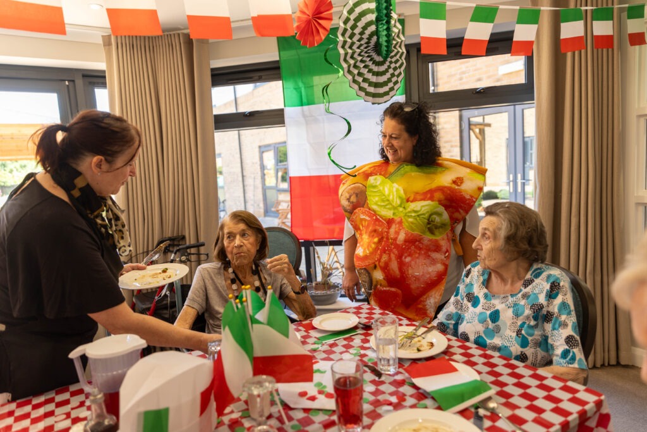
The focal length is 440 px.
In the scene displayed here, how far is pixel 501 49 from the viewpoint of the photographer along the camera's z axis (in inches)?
126

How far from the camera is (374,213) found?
211 cm

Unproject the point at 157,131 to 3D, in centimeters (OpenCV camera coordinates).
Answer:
(-128, -65, 336)

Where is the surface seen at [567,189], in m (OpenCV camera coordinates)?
(1.54, -0.17, 2.76)

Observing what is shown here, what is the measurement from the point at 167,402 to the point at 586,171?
2.77m

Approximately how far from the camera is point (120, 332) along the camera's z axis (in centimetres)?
123

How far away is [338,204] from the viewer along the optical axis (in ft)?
10.7

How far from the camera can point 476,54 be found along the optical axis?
7.71 feet

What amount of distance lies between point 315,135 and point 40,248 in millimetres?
2284

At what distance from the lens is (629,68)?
2.65 metres

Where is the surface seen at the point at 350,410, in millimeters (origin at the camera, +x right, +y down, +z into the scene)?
(60, 431, 970)

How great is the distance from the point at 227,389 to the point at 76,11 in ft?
9.41

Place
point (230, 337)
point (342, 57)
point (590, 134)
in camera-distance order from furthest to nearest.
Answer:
point (590, 134) → point (342, 57) → point (230, 337)

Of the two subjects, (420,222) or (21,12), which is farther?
(420,222)

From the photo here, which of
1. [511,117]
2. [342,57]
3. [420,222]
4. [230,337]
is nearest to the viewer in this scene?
[230,337]

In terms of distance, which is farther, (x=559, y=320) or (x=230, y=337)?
(x=559, y=320)

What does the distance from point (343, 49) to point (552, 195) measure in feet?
6.18

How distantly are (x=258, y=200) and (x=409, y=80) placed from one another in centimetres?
170

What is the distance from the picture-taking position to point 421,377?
46.4 inches

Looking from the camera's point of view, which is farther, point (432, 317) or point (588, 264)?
point (588, 264)

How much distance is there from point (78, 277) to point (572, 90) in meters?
2.85

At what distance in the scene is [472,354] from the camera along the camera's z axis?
4.41 ft

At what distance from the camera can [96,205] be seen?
1366 mm
